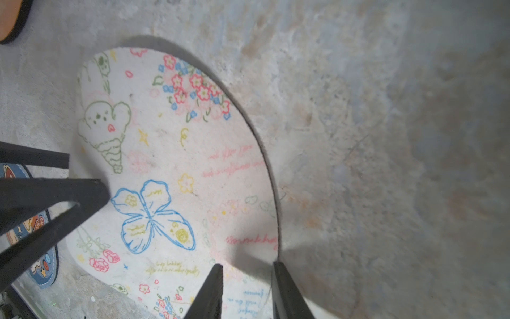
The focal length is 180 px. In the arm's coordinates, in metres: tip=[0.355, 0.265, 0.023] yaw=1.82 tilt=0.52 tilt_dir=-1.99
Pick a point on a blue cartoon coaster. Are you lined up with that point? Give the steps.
Blue cartoon coaster: pixel (43, 269)
Spot straight below the gripper: (253, 263)
Offset right in the image ~ -0.315 m
Offset up in the image ~ -0.102 m
Image right, in the arm's axes = (cos(yaw), sin(yaw)) = (cos(1.82), sin(1.82)) = (-0.247, 0.969)
Image up, in the arm's axes = (-sin(yaw), cos(yaw)) = (-0.969, -0.247)
Move = offset right * image right + offset up * image up = -0.315 * (-0.247, 0.969) + (-0.102) * (-0.969, -0.247) = (0.177, -0.280) m
New position = tip + move = (0.355, 0.265) + (0.177, -0.280) = (0.532, -0.015) m
Length of the move = sqrt(0.177**2 + (-0.280)**2) = 0.331 m
Lined up (within 0.02 m)? 0.331 >= 0.02, so no
